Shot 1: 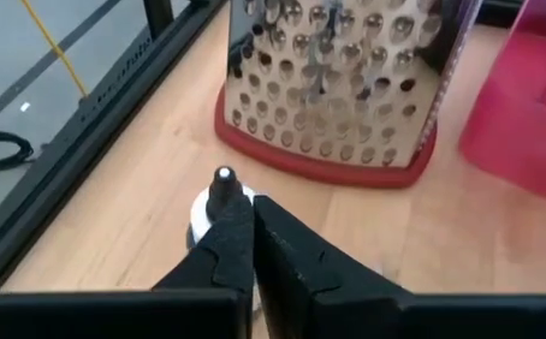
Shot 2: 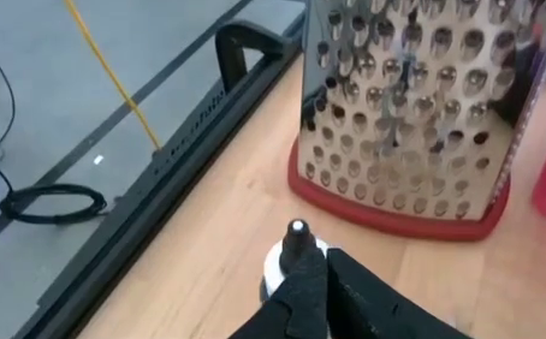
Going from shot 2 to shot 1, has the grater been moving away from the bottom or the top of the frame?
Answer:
the bottom
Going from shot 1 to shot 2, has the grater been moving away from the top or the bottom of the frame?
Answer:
the top
